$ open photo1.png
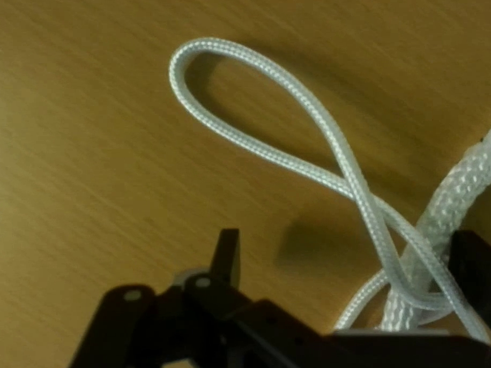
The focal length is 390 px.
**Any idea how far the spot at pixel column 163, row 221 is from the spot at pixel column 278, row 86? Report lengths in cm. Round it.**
8

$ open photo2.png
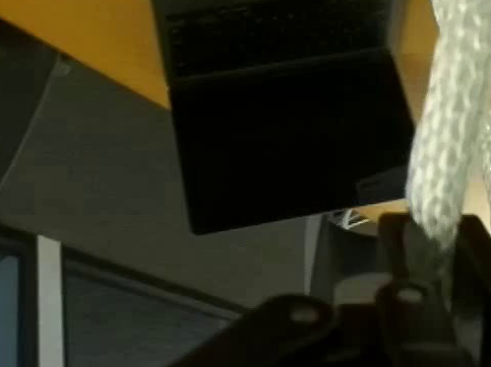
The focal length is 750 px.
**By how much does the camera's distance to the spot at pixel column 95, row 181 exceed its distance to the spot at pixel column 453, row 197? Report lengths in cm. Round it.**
268

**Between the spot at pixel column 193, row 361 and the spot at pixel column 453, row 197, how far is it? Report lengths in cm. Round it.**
7

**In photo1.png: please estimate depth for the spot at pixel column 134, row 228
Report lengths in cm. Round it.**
18

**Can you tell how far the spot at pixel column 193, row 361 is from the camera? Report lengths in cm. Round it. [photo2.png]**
11

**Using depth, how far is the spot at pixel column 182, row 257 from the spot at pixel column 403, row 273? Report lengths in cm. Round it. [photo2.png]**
331

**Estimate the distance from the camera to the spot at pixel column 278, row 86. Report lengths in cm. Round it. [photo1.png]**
16

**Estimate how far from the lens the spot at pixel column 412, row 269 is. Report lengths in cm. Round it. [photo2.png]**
14

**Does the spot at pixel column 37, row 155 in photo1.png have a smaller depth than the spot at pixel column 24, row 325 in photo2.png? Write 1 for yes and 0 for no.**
1

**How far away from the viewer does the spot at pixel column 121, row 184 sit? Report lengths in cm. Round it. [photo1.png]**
18

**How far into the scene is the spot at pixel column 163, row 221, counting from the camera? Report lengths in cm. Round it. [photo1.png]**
18

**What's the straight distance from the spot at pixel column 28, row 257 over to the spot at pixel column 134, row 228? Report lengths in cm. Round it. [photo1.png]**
5

